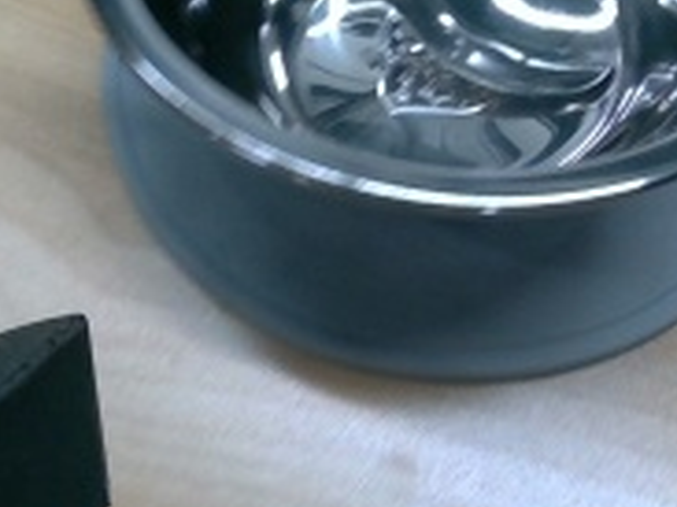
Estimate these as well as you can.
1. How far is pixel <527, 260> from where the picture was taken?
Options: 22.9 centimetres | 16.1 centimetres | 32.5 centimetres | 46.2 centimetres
16.1 centimetres
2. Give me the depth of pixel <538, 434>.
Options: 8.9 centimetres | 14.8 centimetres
14.8 centimetres
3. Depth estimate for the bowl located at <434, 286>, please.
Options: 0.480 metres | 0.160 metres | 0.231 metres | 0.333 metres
0.160 metres
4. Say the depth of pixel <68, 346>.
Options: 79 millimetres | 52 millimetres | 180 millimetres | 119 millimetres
79 millimetres
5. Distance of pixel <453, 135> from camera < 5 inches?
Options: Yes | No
No
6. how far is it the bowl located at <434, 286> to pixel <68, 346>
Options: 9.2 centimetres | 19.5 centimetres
9.2 centimetres
